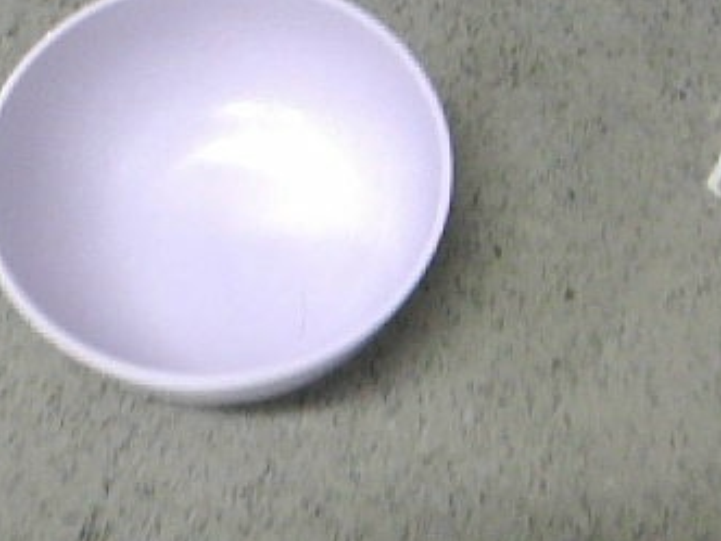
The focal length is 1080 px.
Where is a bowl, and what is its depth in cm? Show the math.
Position in the image: (211, 177)
Edge pixels: (52, 343), (374, 20)
Size in the image = sqrt((374 - 52)**2 + (343 - 20)**2) = 456 px
Actual size ~ 13.4 cm
Distance from the camera = focal length * actual size / size in the image = 1080 * 13.4 / 456 = 31.7 cm
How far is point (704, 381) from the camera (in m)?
0.34
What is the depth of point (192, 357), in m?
0.33
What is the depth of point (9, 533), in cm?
32.3
